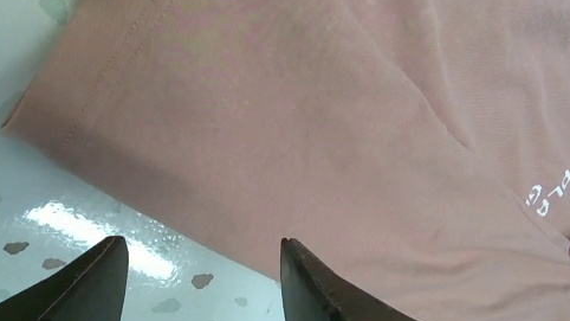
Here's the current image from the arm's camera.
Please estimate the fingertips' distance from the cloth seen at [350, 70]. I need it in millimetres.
124

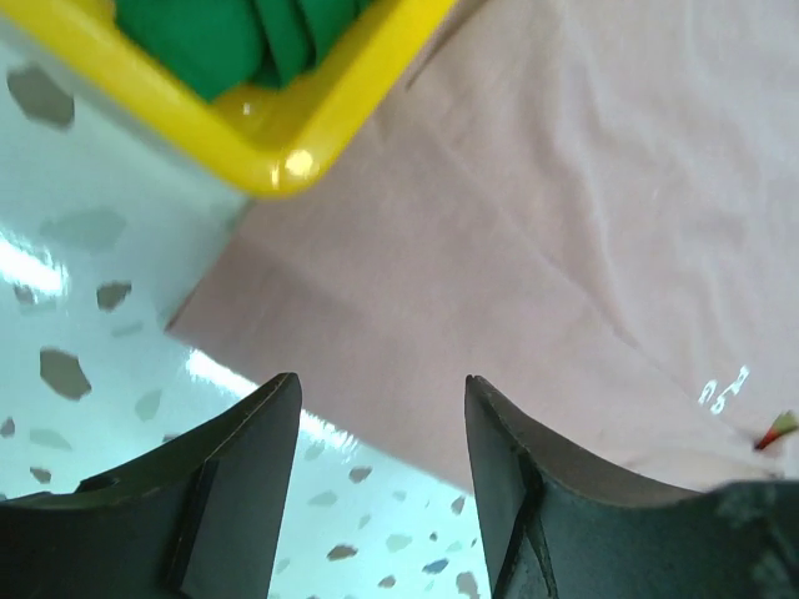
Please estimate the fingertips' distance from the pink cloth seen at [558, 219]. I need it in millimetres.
141

